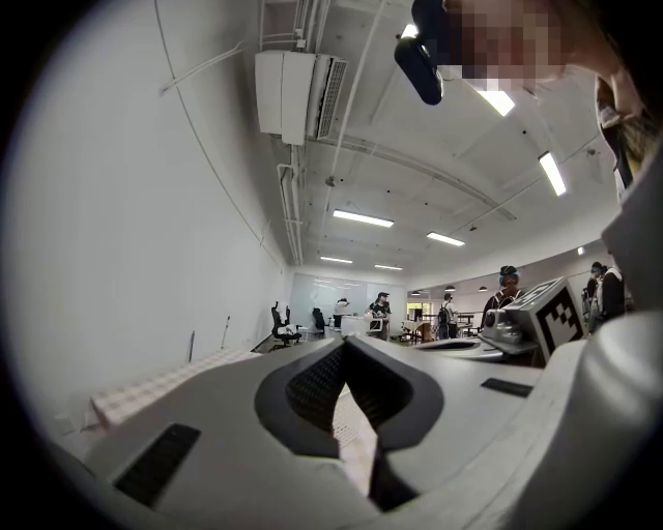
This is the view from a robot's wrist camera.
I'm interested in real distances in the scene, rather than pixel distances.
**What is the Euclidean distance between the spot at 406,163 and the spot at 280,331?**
Around 4.22 metres

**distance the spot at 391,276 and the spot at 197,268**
Around 5.92 metres

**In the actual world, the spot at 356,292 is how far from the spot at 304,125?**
Around 5.25 metres

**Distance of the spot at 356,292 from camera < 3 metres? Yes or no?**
No

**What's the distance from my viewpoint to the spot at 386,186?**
Around 3.09 metres

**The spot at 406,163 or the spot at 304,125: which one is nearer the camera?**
The spot at 304,125

